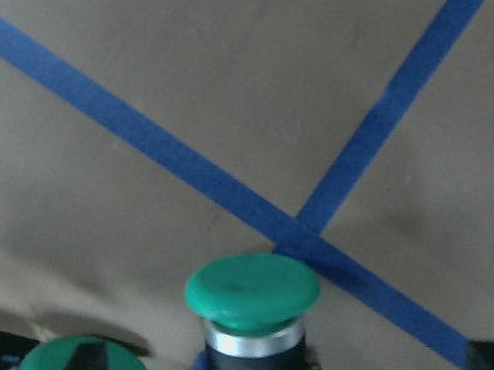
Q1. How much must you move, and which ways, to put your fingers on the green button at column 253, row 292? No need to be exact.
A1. 10 mm to the left, 15 mm up, 3 mm forward

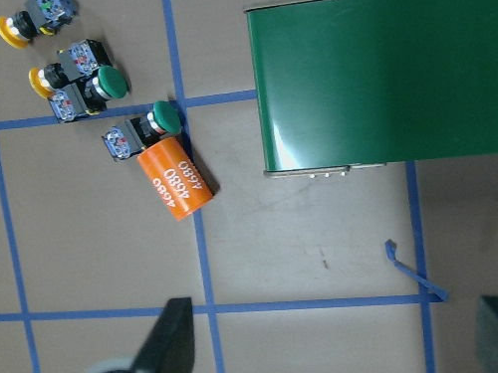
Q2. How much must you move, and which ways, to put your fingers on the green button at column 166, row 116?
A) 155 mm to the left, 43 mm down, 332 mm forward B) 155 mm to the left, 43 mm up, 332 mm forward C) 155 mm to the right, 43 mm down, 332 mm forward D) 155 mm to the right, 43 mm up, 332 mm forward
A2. B)

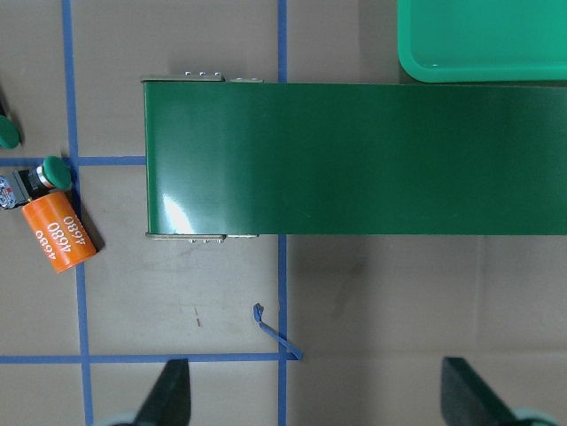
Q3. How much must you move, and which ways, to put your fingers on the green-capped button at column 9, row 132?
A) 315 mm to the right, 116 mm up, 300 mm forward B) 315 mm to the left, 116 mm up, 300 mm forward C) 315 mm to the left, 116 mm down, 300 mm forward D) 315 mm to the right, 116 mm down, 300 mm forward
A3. B)

